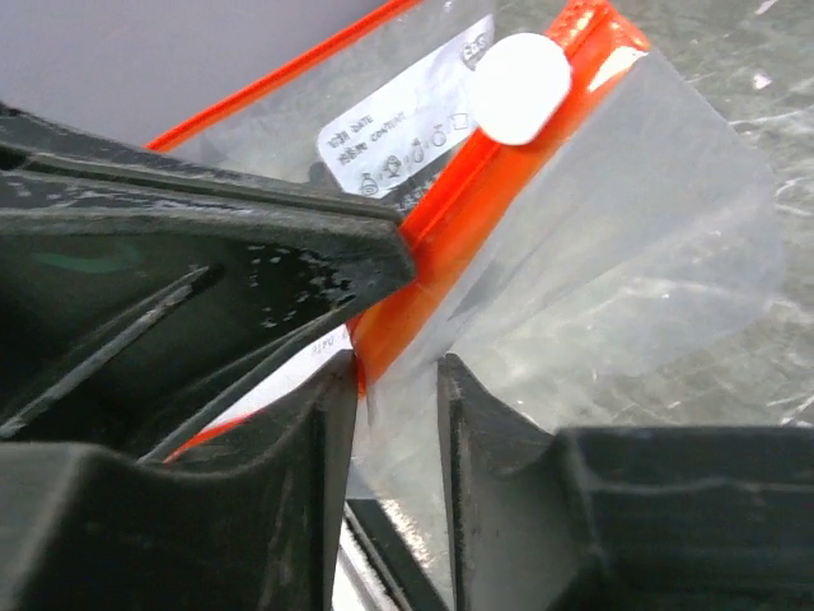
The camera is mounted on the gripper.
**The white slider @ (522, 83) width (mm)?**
approximately 14mm

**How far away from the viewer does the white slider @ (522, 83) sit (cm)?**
approximately 7.8cm

